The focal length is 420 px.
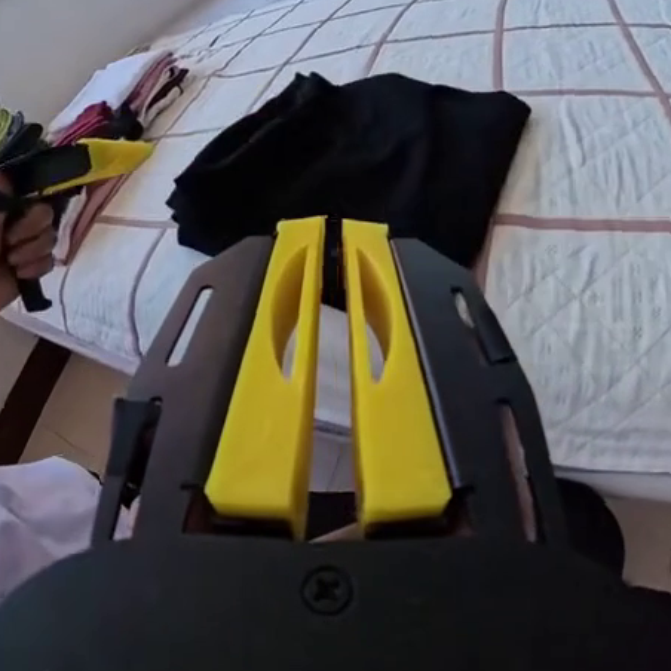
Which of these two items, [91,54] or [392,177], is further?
[91,54]

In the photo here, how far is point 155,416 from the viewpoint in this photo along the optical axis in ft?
0.246

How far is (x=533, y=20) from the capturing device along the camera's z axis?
0.489 meters

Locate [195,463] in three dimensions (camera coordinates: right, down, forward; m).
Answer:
(-0.024, 0.022, 0.067)

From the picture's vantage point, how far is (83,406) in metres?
1.392

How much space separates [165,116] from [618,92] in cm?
80.6

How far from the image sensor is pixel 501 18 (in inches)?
20.39

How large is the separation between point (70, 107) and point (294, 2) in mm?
671

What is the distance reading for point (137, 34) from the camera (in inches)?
52.99

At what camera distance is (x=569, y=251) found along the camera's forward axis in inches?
11.62

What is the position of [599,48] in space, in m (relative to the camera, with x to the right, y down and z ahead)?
(0.359, -0.373, 0.404)

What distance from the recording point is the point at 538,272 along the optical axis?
29.9cm

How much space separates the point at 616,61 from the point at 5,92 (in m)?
1.704

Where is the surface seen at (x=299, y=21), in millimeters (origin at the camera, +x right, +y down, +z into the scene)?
(-89, -732, 800)

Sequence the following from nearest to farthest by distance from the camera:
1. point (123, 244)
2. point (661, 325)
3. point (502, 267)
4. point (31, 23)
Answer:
point (661, 325)
point (502, 267)
point (123, 244)
point (31, 23)

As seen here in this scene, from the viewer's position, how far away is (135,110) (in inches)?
26.82

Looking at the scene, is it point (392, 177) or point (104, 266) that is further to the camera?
point (104, 266)

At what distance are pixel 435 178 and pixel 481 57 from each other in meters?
0.294

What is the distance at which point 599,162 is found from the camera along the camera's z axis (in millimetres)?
319

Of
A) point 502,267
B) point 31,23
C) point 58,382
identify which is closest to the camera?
point 502,267

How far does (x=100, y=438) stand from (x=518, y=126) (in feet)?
4.828

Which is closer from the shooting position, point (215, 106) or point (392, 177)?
point (392, 177)

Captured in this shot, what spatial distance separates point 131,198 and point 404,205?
462mm
